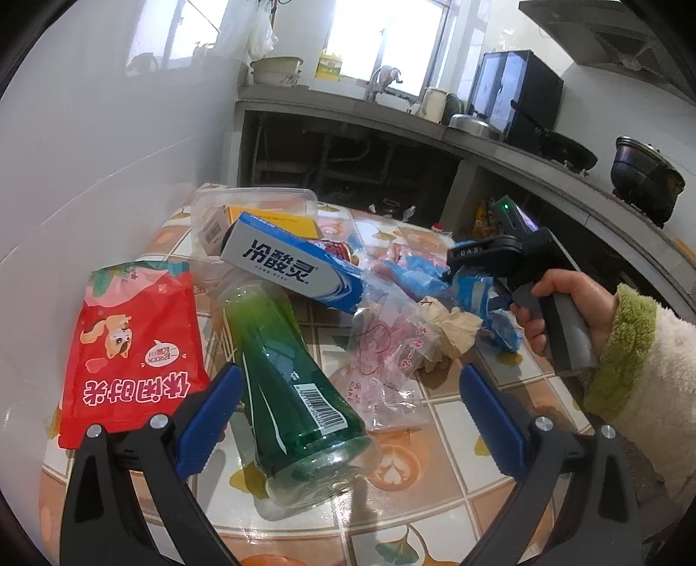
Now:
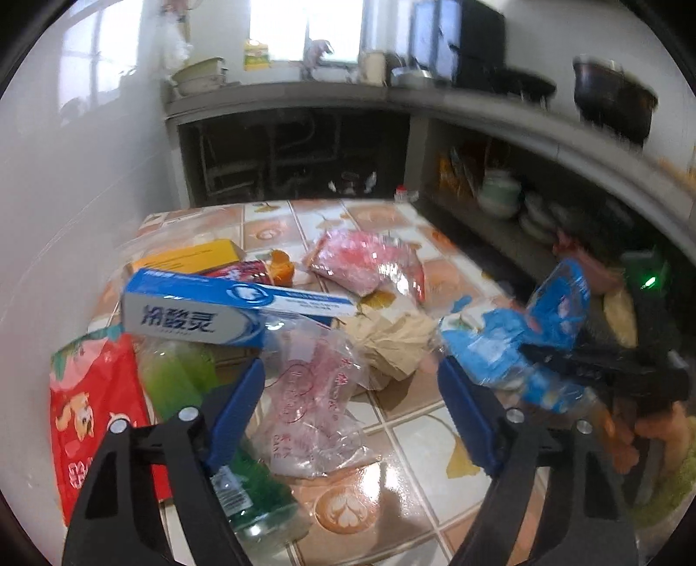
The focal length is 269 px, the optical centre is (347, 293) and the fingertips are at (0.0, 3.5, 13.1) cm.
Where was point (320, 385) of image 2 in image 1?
[391, 350]
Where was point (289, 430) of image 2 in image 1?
[361, 382]
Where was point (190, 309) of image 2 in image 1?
[296, 256]
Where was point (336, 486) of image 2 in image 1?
[385, 445]
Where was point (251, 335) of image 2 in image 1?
[338, 296]
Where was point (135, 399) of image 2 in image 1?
[188, 334]
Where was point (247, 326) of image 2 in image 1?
[337, 287]
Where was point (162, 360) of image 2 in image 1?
[253, 294]
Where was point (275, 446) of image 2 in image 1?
[349, 392]
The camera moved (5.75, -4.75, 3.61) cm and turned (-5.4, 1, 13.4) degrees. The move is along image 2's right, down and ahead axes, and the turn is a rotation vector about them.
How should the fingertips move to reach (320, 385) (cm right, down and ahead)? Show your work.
In image 1: (391, 350)
Lens distortion: small
Corrected for the turn = (391, 350) rotated by (5.4, -1, -13.4) degrees = (395, 313)
Disparity in x = 395 - 320 = 75 px
Pixels from centre = 395 - 347 = 48 px
Depth = (focal length * move right - pixels from centre * move ahead) / disparity = (269 * 5.75 - 48 * 3.61) / 75 = (1546.75 - 173.28) / 75 = 1373.47 / 75 = 18.3 cm
Right of the camera: about -2.0 cm
Down from the camera: about 6.6 cm
From the fingertips = (right, down, depth) - fingertips = (-2.0, 6.6, 18.3) - (0.0, 3.5, 13.1) = (-2.0, 3.1, 5.2) cm
Is that point where the fingertips would close? no
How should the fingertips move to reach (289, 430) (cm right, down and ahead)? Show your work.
In image 1: (361, 382)
Lens distortion: too large to triangulate
Depth: about 15.6 cm
Right of the camera: about -3.8 cm
Down from the camera: about 8.9 cm
From the fingertips = (right, down, depth) - fingertips = (-3.8, 8.9, 15.6) - (0.0, 3.5, 13.1) = (-3.8, 5.4, 2.5) cm
Is that point where the fingertips would close? no
